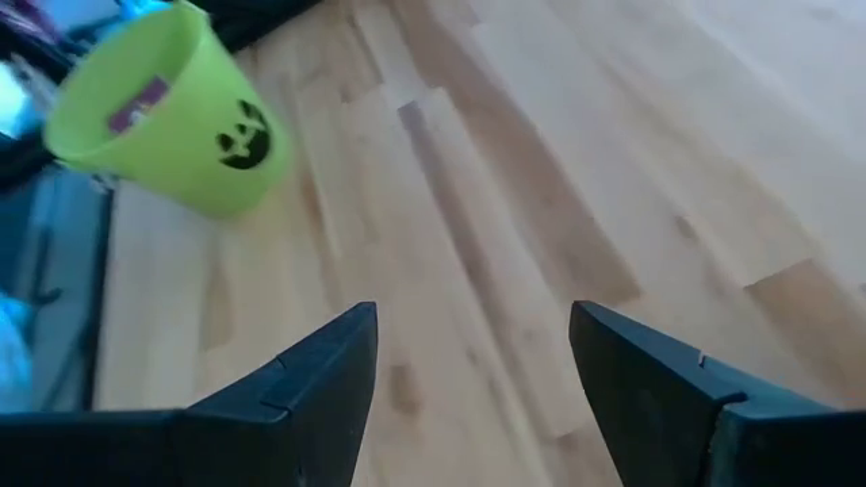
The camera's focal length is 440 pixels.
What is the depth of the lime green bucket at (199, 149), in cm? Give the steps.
Real span ~ 16.4 cm
Opposite edges: (101, 44), (220, 215)
Span in pixels = sqrt((220 - 101)**2 + (215 - 44)**2) = 208 px
Distance from the camera = focal length * real span / span in pixels = 440 * 16.4 / 208 = 34.7 cm
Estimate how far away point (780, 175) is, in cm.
24.6
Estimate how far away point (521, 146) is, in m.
0.314
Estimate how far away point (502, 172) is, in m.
0.311
